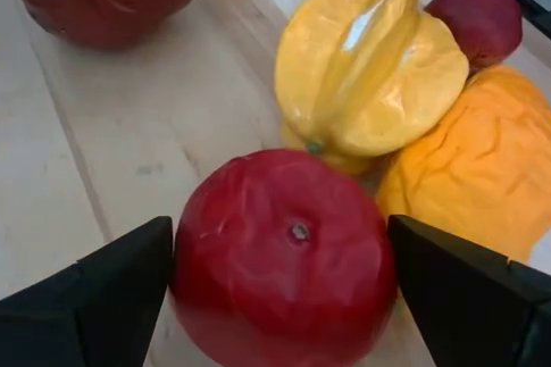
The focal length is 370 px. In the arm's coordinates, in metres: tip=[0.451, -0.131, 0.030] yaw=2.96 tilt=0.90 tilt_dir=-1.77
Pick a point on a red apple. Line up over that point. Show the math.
Red apple: at (285, 243)
Where the gripper would land: (285, 232)
Gap right in the image: about -0.002 m
Gap up in the image: about -0.011 m
Image right, in the arm's axes = (cos(yaw), sin(yaw)) = (cos(2.96), sin(2.96)) = (-0.984, 0.181)
Image up, in the arm's axes = (-sin(yaw), cos(yaw)) = (-0.181, -0.984)
Move = gap right * image right + gap up * image up = -0.002 * (-0.984, 0.181) + (-0.011) * (-0.181, -0.984) = (0.004, 0.010) m
Goal = tip + move = (0.451, -0.131) + (0.004, 0.010) = (0.455, -0.121) m
Distance to move = sqrt(0.004^2 + 0.010^2) = 0.011 m
Lined up before moving (within 0.02 m)? 0.011 < 0.02, so yes
